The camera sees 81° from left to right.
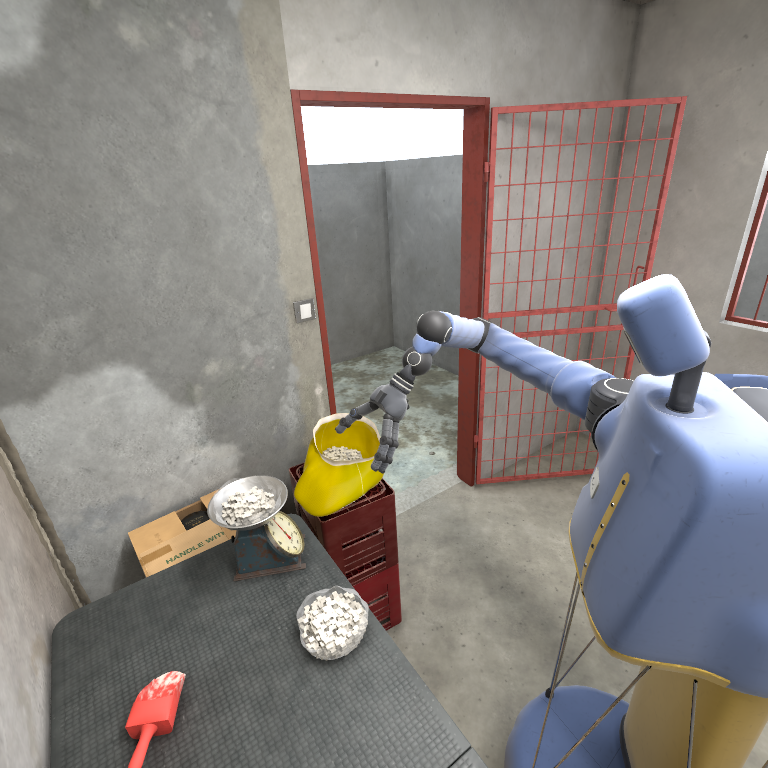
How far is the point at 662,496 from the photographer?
725 mm

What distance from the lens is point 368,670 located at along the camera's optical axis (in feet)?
3.516

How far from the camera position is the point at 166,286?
1.450m

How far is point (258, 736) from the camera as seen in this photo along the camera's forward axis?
37.72 inches

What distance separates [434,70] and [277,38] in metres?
0.640

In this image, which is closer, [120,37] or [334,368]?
[120,37]

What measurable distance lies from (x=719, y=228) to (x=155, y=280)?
2584mm

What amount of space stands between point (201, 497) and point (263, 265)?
3.053 ft

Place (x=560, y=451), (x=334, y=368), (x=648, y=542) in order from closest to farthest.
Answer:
(x=648, y=542), (x=560, y=451), (x=334, y=368)

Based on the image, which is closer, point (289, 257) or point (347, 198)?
point (289, 257)

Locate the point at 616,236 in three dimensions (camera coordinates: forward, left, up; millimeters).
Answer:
(2660, -1392, 883)

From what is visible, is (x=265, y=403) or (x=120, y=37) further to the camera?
(x=265, y=403)

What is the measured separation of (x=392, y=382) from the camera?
1127 mm

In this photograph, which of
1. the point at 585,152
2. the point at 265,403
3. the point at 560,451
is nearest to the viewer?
the point at 265,403

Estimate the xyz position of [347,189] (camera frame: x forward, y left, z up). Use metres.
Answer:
(4.154, 0.341, 1.819)

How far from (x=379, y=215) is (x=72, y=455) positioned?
144.50 inches

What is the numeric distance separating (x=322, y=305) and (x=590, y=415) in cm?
110.8

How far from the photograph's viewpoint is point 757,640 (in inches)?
28.11

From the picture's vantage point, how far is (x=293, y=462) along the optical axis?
6.456ft

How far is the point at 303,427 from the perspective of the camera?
1.936m

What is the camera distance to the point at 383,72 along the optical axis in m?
1.616

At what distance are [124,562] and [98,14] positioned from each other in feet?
5.689

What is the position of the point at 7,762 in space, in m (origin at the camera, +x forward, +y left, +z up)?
(0.788, 0.668, -0.671)
